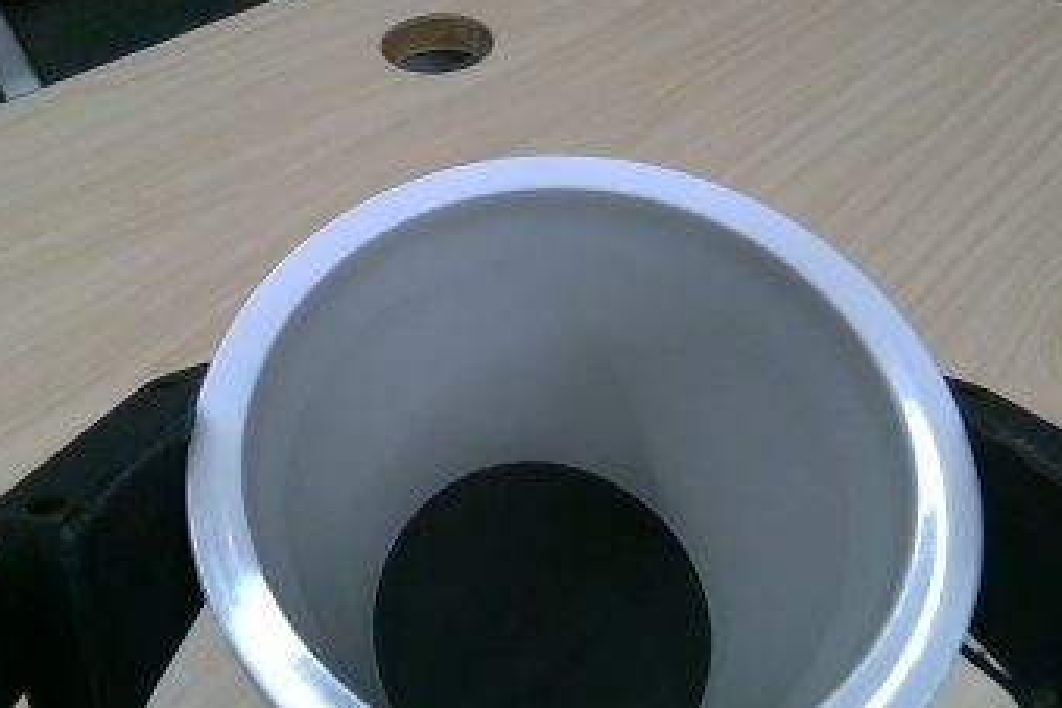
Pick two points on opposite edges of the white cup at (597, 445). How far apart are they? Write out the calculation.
Real size ≈ 8.3 cm
Opposite edges: (192, 443), (966, 448)
Size in the image = √((966 - 192)² + (448 - 443)²) = 774 px
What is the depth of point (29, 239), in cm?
22.8
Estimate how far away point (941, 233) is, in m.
0.228
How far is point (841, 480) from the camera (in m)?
0.083
